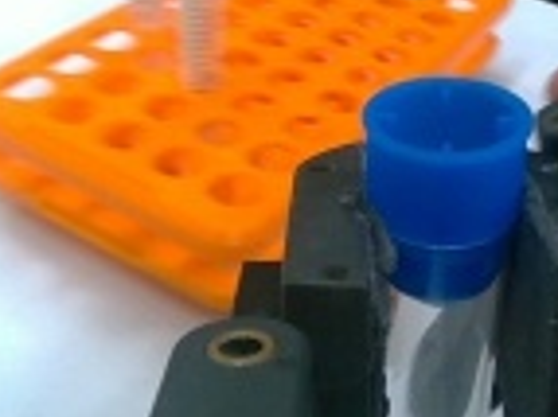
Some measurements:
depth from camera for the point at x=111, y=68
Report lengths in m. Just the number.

0.318

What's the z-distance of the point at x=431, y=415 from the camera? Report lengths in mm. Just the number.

106

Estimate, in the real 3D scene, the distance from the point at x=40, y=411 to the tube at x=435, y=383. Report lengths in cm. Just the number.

18.4

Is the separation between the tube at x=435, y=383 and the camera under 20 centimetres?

yes

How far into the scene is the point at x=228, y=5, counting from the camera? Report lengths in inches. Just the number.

14.4

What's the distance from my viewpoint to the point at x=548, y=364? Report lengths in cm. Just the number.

8.2

